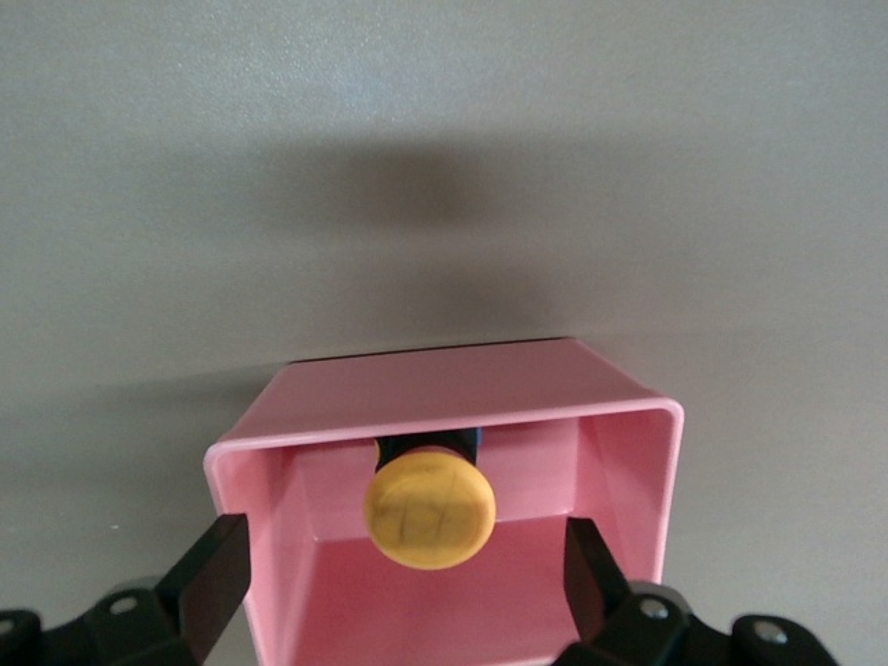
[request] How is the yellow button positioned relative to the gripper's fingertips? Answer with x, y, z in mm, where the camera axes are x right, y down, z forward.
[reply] (6, -11, -12)
